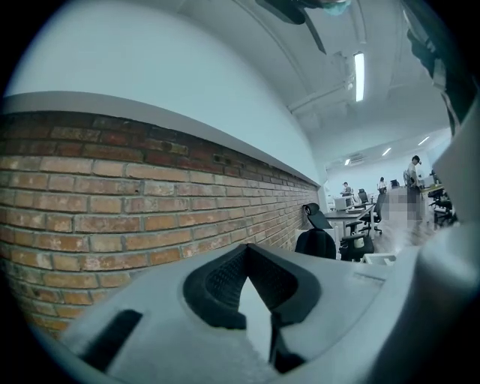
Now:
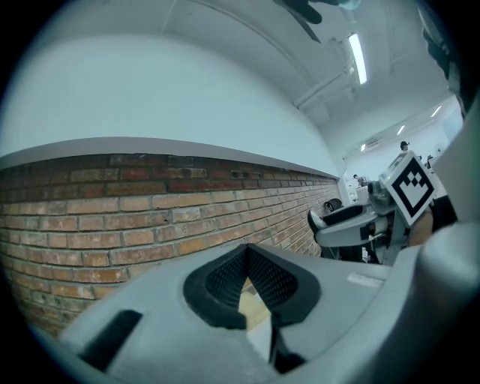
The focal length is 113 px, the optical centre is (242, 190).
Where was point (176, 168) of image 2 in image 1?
[157, 140]
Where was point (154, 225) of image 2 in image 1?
[123, 194]
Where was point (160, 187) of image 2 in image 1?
[137, 155]
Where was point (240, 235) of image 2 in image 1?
[213, 220]
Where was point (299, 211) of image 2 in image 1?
[277, 207]
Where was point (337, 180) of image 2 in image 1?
[317, 187]
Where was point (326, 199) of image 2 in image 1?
[305, 202]
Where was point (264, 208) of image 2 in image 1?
[242, 197]
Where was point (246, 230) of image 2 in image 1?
[220, 216]
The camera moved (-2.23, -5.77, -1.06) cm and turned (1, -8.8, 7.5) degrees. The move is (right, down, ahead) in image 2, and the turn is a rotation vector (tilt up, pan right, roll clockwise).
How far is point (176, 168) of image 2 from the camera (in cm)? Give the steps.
Same point in image 1: (157, 140)
Lens distortion: too large to triangulate
Depth ~ 42.8 cm
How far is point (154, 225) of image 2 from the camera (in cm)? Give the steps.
Same point in image 1: (123, 194)
Lens distortion: too large to triangulate
Depth ~ 32.6 cm
